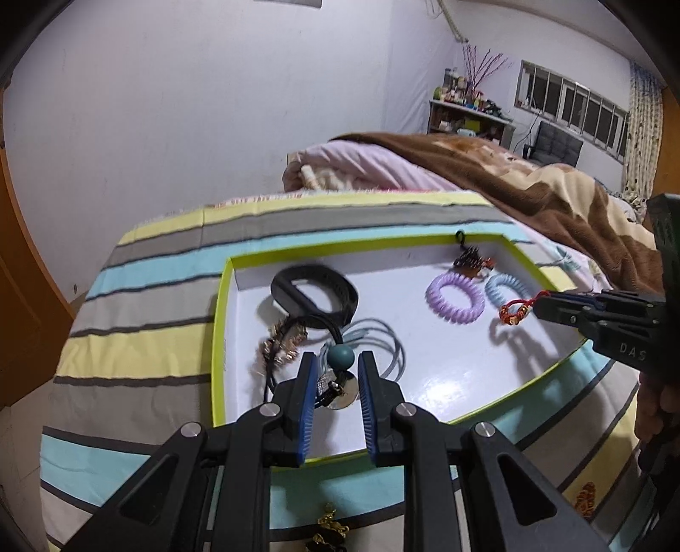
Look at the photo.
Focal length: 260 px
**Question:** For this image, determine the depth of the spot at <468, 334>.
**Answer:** 18.2 cm

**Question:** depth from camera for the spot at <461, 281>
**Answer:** 21.7 cm

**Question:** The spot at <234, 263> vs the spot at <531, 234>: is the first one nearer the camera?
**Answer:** yes

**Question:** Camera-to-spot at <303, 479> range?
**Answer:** 11.0 cm

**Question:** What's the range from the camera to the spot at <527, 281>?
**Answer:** 21.5 cm

